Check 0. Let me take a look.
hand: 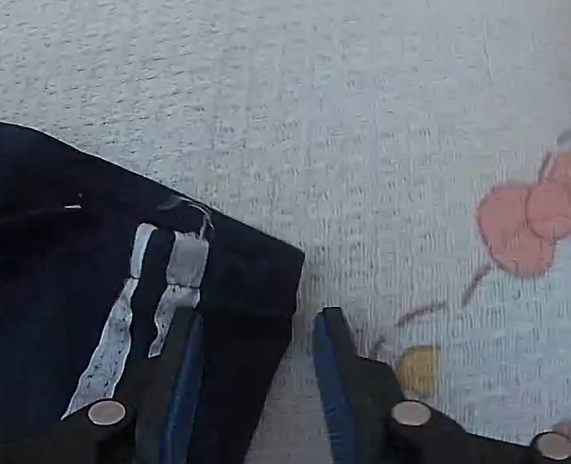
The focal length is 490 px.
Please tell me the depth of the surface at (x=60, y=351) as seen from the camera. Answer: 11.3 cm
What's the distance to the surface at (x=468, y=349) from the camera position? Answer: 10.8 cm
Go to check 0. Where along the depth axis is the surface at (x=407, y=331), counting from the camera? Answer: 11.0 cm
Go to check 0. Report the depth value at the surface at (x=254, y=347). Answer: 11.1 cm
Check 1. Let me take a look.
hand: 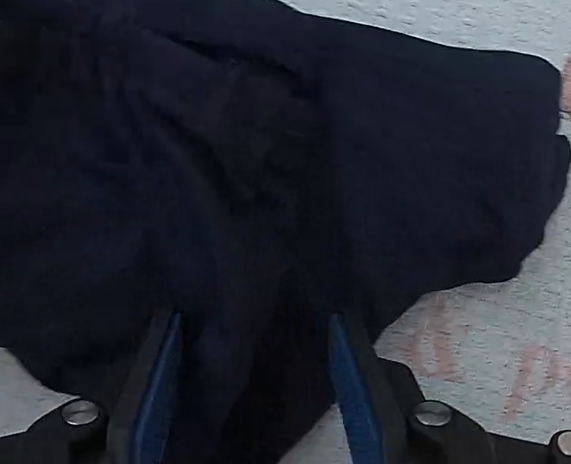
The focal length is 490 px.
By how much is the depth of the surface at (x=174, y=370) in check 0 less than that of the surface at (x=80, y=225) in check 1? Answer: 5.4 cm
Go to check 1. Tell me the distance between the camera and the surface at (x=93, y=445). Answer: 7.5 cm
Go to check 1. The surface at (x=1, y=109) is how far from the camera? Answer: 14.8 cm
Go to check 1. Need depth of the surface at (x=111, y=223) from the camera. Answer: 14.1 cm
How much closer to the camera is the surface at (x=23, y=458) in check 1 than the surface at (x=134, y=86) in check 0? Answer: 7.1 cm
